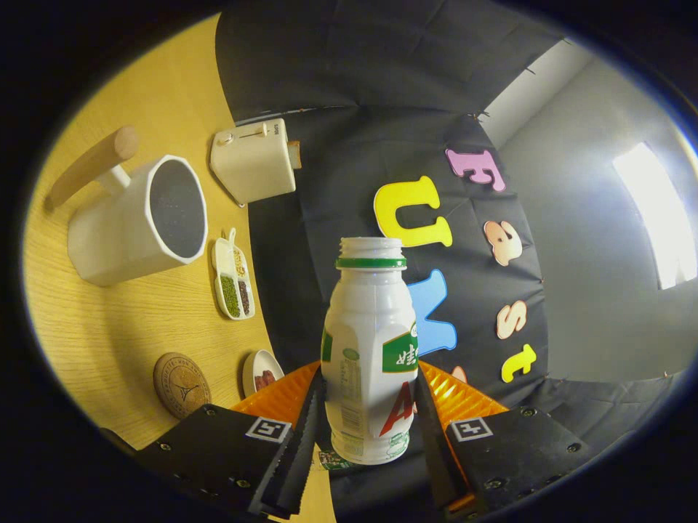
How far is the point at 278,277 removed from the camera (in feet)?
2.614

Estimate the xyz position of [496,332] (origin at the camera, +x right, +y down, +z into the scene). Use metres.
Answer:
(0.661, 0.367, 0.887)

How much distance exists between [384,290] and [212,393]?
0.940 ft

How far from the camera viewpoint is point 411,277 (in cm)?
87.1

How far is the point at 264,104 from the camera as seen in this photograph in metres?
0.930

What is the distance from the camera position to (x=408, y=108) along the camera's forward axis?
119.7 cm

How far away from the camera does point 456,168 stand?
3.568ft

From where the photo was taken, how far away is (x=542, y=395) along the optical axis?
0.683m

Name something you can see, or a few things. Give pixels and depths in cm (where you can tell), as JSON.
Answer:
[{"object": "bottle", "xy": [371, 356], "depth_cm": 10.3}, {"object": "cup", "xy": [138, 218]}, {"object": "coaster", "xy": [182, 383]}]

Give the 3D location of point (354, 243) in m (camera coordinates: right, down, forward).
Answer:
(0.003, -0.010, 0.117)

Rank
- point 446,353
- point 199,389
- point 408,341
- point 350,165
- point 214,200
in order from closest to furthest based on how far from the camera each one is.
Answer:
point 408,341, point 199,389, point 214,200, point 446,353, point 350,165

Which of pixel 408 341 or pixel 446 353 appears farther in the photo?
pixel 446 353

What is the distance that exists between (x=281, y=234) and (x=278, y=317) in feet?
1.094

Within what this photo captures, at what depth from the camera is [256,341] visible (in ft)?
1.595

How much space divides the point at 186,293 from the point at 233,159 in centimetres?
34.1

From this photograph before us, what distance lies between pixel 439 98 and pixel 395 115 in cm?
42.0

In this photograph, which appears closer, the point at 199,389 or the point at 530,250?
the point at 199,389

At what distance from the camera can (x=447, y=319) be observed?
859 millimetres
